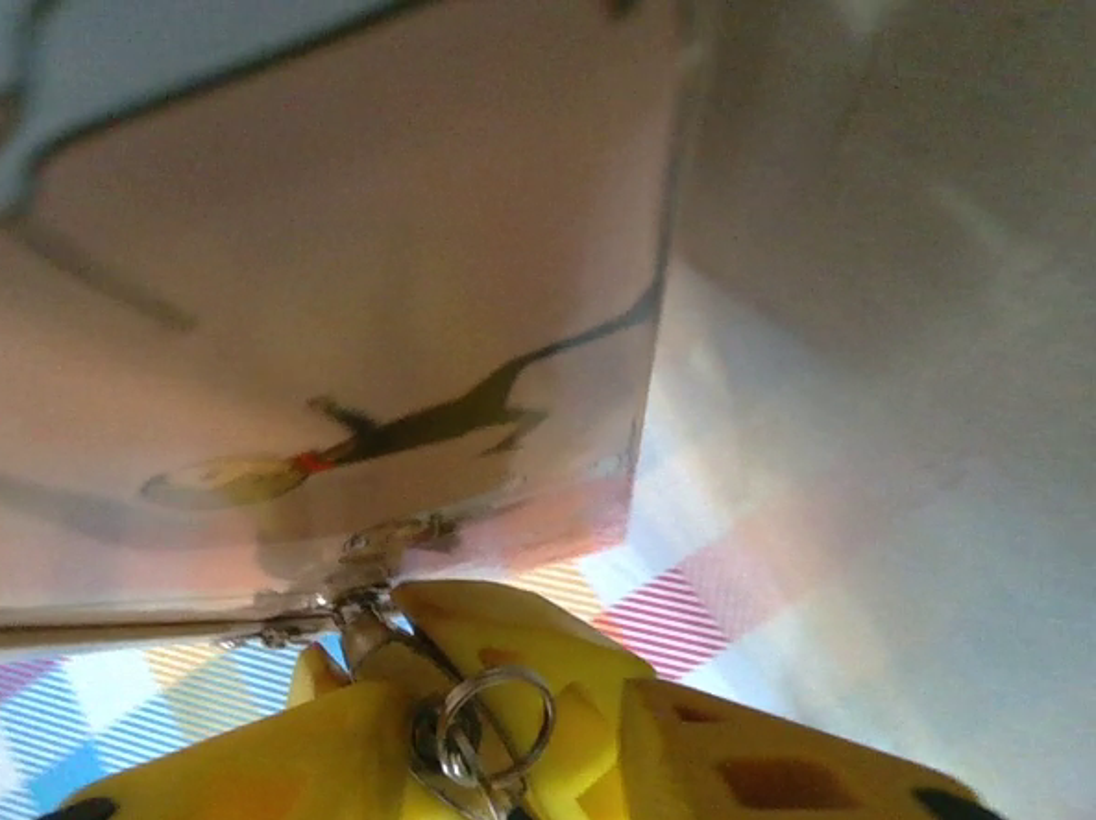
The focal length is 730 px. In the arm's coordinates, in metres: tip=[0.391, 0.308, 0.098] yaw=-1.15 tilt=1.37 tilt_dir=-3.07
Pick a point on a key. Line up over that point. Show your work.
Key: at (470, 778)
Where the gripper would land: (507, 719)
Gap right in the image ≈ 0.005 m (as if seen from straight overhead; perspective puts the point's pixel left of the landing spot)
Gap up in the image ≈ -0.002 m
Image right, in the arm's axes = (cos(yaw), sin(yaw)) = (cos(-1.15), sin(-1.15)) = (0.408, -0.913)
Image up, in the arm's axes = (-sin(yaw), cos(yaw)) = (0.913, 0.408)
Move = gap right × image right + gap up × image up = 0.005 × (0.408, -0.913) + (-0.002) × (0.913, 0.408) = (0.000, -0.005) m
Target = tip + move = (0.391, 0.308) + (0.000, -0.005) = (0.391, 0.303) m
Distance to move = √(0.000² + (-0.005)²) = 0.005 m
Lined up already (within 0.02 m)? 0.005 < 0.02, so yes
